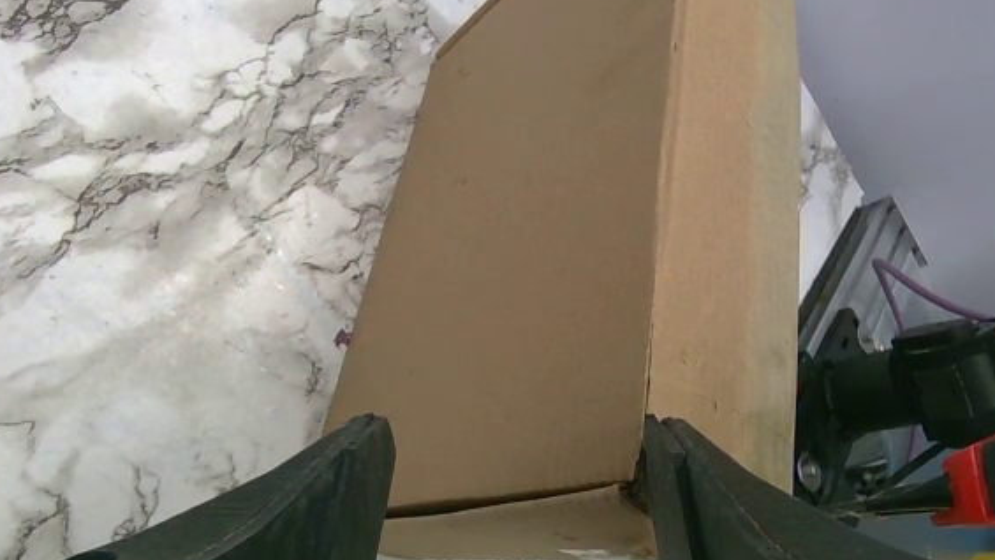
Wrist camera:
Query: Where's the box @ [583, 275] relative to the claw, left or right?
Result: right
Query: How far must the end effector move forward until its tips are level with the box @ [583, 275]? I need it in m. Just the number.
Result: 0.054
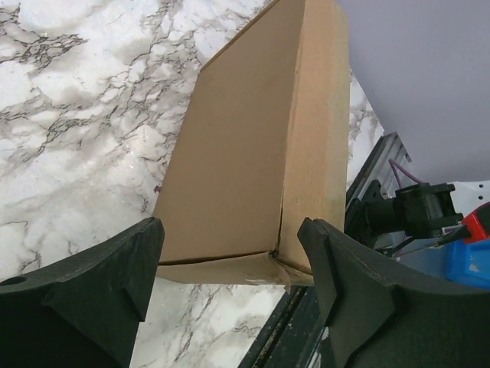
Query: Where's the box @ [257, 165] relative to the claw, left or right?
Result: right
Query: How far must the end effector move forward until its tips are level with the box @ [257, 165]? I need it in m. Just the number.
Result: 0.052
